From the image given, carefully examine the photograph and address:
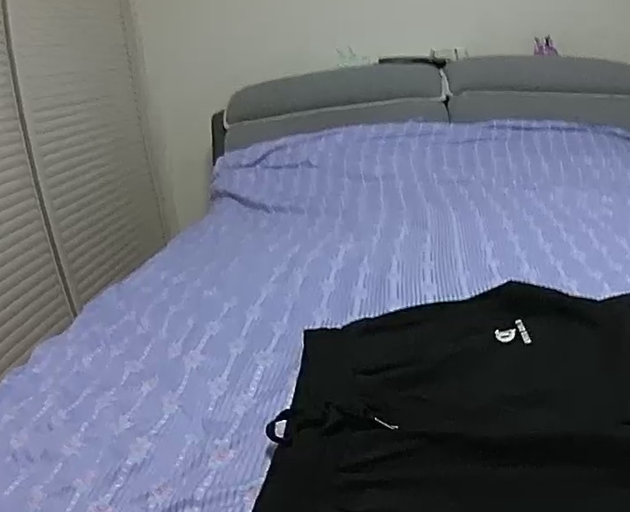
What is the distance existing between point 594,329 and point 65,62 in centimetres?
203.2

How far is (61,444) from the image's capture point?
1.800 ft

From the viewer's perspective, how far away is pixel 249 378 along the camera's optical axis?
0.615 meters

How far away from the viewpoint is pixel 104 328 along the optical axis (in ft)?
2.774

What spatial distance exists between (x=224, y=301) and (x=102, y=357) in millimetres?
215

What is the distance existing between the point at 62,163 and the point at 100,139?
0.294 m

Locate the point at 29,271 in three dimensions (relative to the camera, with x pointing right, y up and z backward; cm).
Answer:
(-95.4, -0.6, -160.5)

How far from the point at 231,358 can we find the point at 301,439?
0.217 meters

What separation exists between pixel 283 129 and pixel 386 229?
108.9 centimetres

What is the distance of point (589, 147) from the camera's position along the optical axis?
1.636m

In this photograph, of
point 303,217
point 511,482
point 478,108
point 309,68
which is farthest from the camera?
point 309,68

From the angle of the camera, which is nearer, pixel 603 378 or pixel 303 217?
pixel 603 378

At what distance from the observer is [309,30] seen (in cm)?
224.2

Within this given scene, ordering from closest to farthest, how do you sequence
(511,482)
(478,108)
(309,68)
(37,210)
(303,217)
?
(511,482) → (303,217) → (37,210) → (478,108) → (309,68)

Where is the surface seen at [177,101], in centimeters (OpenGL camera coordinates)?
(-65.3, 76.1, -242.9)

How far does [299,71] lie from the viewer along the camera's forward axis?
2.303 metres

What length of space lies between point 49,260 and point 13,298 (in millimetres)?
232

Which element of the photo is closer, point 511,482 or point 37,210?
point 511,482

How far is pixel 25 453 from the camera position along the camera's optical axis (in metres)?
0.545

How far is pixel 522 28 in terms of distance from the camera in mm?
2087

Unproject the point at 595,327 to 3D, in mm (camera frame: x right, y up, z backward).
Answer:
(340, -74, -578)

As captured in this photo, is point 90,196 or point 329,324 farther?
point 90,196

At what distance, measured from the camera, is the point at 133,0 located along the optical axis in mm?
2304
